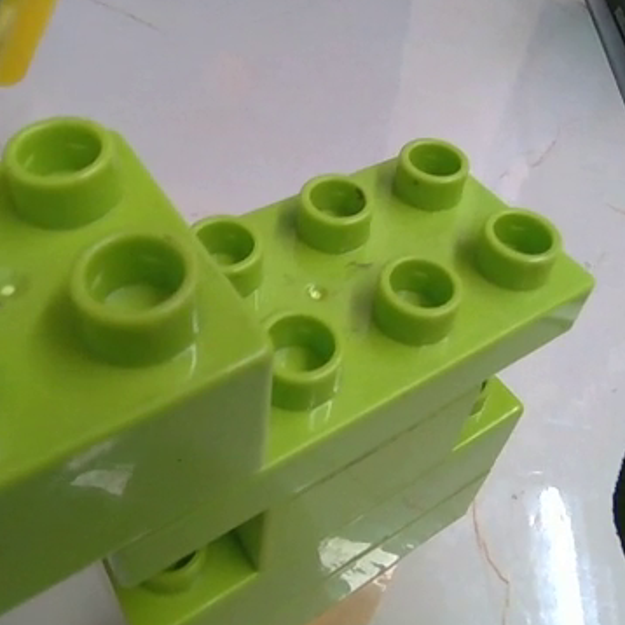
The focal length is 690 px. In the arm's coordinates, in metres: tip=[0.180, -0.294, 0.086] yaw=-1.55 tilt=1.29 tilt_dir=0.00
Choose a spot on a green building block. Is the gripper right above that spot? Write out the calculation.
Green building block: pixel (238, 379)
Spot straight below the gripper: (284, 476)
Offset right in the image ≈ -0.006 m
Offset up in the image ≈ -0.011 m (measured parallel to the ground, though from here the point appears above the landing spot)
Image right, in the arm's axes = (cos(yaw), sin(yaw)) = (cos(-1.55), sin(-1.55)) = (0.021, -1.000)
Image up, in the arm's axes = (-sin(yaw), cos(yaw)) = (1.000, 0.021)
Move = offset right * image right + offset up * image up = -0.006 * (0.021, -1.000) + (-0.011) * (1.000, 0.021) = (-0.011, 0.006) m
Goal = tip + move = (0.180, -0.294) + (-0.011, 0.006) = (0.169, -0.288) m
Distance to move = sqrt((-0.011)^2 + 0.006^2) = 0.013 m
Lined up (within 0.02 m)? 0.013 < 0.02, so yes
